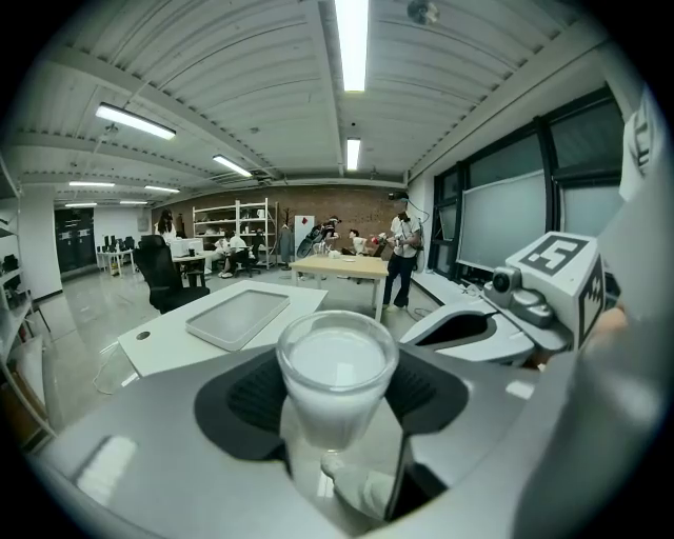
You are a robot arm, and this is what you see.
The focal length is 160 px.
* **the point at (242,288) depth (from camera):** 81.4 cm
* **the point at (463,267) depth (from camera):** 231.5 cm
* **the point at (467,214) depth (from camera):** 206.5 cm
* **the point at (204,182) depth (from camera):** 372.2 cm
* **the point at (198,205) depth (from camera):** 436.3 cm
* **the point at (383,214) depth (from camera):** 409.8 cm
